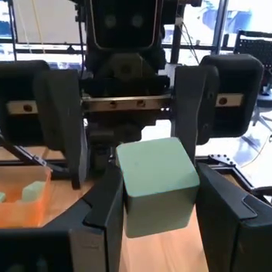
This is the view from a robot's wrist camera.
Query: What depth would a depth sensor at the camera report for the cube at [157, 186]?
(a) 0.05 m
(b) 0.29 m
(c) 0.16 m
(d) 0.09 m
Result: d
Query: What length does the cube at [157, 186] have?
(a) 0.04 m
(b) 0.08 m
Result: a
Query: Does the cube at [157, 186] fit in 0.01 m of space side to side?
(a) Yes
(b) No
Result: b
